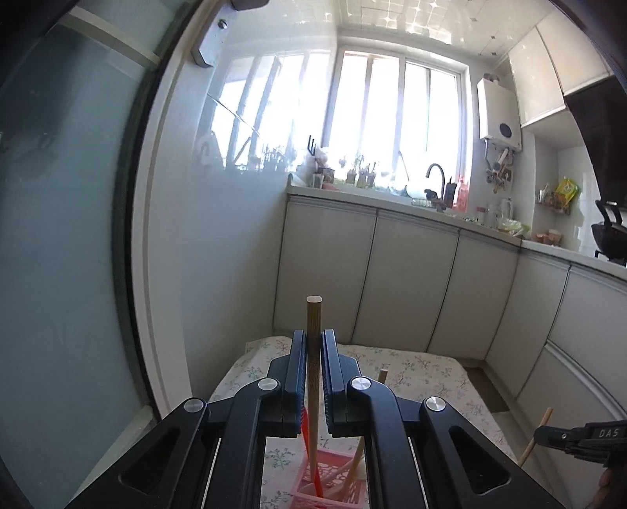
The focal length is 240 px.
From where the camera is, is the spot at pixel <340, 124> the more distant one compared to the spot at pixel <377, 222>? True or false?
True
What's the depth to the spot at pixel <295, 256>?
That's 1100 millimeters.
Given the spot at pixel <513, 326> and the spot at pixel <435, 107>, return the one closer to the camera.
The closer one is the spot at pixel <513, 326>.
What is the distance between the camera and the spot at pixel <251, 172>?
Somewhere near 640 millimeters.
